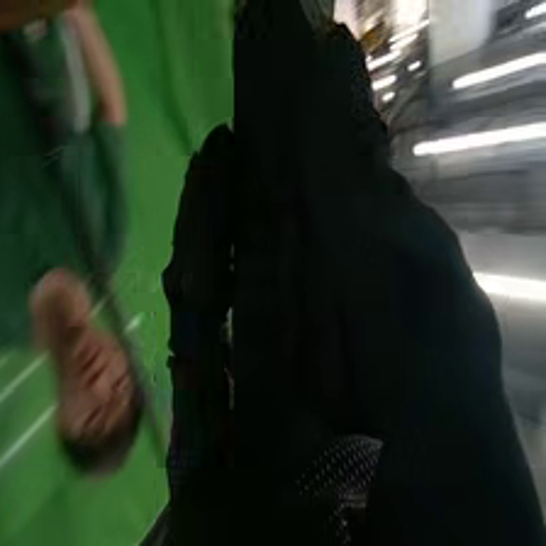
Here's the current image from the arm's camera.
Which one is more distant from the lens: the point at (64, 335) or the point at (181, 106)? point at (181, 106)
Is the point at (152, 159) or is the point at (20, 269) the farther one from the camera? point at (152, 159)
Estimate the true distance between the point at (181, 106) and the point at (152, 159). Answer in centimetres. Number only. 21
